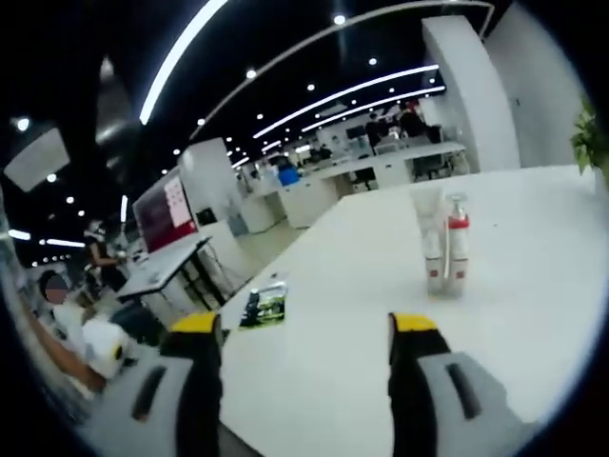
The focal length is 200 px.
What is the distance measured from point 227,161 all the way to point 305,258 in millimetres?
4737

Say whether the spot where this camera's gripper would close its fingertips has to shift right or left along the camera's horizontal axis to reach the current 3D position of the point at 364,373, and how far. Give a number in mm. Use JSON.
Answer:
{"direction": "right", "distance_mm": 72}

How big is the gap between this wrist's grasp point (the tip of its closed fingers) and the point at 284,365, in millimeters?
228

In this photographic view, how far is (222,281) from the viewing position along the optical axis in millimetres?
1924

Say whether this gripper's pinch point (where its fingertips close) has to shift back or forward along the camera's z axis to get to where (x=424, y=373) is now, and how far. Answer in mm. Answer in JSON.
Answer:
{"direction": "back", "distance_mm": 82}

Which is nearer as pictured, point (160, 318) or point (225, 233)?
point (160, 318)

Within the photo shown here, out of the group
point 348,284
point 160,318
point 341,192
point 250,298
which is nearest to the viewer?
point 348,284

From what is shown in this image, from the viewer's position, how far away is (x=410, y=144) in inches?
110.37

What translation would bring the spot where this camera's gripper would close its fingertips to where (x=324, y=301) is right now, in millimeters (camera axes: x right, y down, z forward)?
(31, 100, 269)

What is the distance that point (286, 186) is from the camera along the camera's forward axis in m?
3.097

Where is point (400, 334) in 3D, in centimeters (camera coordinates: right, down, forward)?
(4.4, 5.0, 7.5)

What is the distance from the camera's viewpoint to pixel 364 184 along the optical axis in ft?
10.933

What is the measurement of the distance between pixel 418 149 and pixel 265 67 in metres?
2.534

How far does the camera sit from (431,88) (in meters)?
3.670

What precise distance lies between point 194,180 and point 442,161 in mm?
4986

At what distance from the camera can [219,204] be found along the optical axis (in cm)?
432.0

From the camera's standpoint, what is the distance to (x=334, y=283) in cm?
44.6

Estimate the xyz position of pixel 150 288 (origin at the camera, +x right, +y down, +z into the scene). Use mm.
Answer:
(-353, 142, 341)

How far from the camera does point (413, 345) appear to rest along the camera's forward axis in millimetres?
65

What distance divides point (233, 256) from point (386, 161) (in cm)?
207.2

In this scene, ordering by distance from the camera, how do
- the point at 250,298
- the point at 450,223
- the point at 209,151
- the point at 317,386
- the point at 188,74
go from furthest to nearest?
the point at 209,151, the point at 188,74, the point at 250,298, the point at 450,223, the point at 317,386

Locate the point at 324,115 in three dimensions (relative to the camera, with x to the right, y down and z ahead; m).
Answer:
(0.532, -2.940, 4.670)

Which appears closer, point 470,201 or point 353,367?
point 353,367

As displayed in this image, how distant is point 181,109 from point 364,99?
4.517 meters

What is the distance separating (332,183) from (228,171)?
9.576 ft

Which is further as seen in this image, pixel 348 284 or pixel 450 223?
pixel 348 284

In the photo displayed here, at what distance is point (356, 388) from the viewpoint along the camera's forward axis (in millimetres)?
193
